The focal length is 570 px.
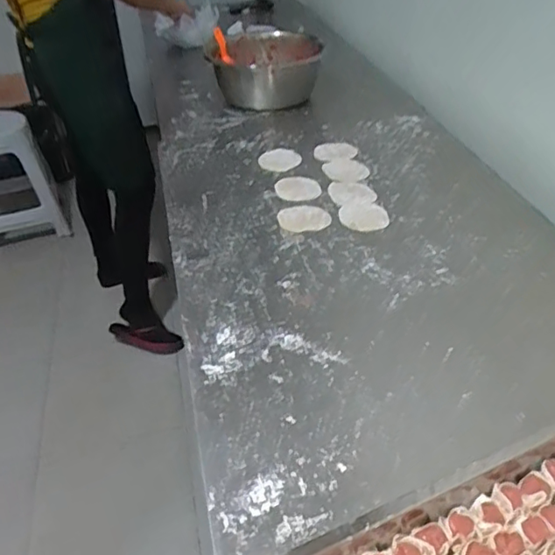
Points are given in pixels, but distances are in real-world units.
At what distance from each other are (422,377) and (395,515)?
0.20 meters

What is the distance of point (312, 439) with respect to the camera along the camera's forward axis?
0.61 metres

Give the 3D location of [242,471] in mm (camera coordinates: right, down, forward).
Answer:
(-36, 197, 578)

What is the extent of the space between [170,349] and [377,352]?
119.4 cm

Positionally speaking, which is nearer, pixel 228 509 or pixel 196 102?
pixel 228 509

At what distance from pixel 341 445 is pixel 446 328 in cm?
22.2

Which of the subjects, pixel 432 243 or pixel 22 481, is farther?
pixel 22 481

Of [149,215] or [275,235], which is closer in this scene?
[275,235]

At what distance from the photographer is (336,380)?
666 millimetres

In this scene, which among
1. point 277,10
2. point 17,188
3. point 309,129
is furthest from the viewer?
point 17,188

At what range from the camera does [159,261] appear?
1993 mm

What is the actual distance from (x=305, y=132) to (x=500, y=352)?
0.63 metres

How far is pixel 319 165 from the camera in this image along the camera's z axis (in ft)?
3.43

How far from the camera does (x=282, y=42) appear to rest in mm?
1293

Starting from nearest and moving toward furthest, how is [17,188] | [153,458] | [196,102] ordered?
1. [196,102]
2. [153,458]
3. [17,188]

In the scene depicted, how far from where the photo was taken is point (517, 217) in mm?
917

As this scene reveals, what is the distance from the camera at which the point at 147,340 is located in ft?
5.95

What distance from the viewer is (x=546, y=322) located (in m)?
0.71

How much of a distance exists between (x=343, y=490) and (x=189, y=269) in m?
0.41

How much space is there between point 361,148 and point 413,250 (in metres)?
0.33

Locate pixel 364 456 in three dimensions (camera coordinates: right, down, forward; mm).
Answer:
(90, 185, 588)

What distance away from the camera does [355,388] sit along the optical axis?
0.66 m

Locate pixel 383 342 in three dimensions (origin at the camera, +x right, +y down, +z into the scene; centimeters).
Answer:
(13.3, 8.2, 71.1)
